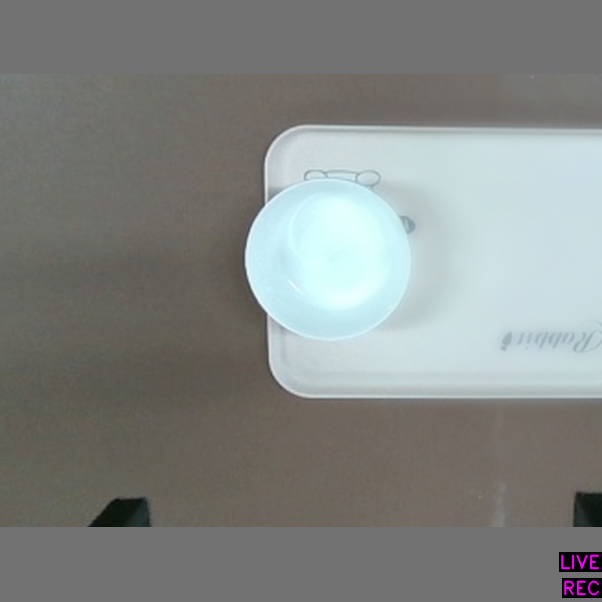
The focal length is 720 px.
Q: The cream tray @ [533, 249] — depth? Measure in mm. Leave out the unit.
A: 551
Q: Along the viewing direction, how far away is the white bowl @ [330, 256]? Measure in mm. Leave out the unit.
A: 554
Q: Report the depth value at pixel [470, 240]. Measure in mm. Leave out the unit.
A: 555
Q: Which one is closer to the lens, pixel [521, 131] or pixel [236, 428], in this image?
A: pixel [521, 131]
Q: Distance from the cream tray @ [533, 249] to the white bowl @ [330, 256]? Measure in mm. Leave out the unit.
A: 162
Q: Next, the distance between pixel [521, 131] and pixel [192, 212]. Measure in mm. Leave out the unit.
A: 266
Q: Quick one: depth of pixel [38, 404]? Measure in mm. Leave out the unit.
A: 633
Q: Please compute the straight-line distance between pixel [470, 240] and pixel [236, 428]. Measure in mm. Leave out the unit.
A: 248
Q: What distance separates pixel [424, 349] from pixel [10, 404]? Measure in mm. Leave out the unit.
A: 343
